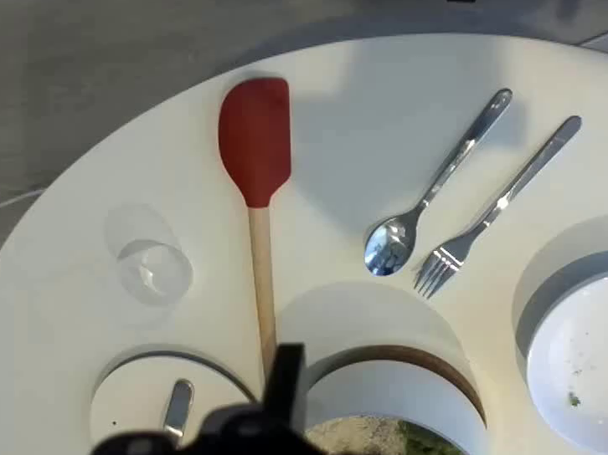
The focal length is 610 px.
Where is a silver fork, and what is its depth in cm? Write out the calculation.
Position in the image: (444, 262)
Endpoints: (416, 289), (580, 125)
Apparent size = √((580 - 416)² + (289 - 125)²) = 232 px
Real size ≈ 19.4 cm
Depth = focal length · real size / apparent size = 610 · 19.4 / 232 = 51.0 cm
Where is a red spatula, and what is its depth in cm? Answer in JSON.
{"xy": [254, 114], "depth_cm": 51.1}
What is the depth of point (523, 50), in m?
0.476
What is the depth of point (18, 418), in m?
0.709
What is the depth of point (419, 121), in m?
0.508
